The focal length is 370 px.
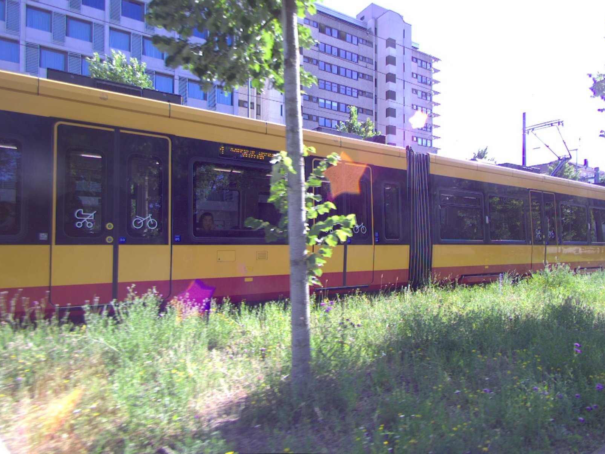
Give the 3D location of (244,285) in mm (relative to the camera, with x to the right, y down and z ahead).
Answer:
(-979, 947, 6212)

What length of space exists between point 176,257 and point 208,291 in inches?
28.7

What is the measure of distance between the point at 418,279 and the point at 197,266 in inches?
203

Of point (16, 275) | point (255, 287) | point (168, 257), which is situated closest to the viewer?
point (16, 275)

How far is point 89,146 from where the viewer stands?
4.95 m

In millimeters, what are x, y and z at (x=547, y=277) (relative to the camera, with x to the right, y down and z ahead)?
(6422, 1286, 10060)

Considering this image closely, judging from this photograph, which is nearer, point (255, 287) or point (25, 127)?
point (25, 127)

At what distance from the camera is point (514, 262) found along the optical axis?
10.8m

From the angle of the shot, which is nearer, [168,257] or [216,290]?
[168,257]

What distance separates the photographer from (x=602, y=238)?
46.7ft

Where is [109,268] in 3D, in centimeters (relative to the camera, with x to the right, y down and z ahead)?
(-266, 55, 501)

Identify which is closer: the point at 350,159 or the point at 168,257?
the point at 168,257

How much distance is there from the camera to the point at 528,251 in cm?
1120

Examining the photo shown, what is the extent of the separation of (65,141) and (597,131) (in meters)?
11.6

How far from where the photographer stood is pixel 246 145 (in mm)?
6298

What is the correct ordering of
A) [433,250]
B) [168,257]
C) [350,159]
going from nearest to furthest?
[168,257] < [350,159] < [433,250]

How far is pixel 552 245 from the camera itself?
11956 mm

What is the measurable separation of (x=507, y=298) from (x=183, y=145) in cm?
642

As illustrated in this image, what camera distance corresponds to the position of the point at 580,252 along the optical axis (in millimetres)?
13145

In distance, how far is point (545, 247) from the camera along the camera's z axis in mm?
11760

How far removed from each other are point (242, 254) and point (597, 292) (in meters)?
7.81

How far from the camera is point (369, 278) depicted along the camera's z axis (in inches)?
305

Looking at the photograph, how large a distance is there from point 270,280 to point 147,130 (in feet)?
9.94
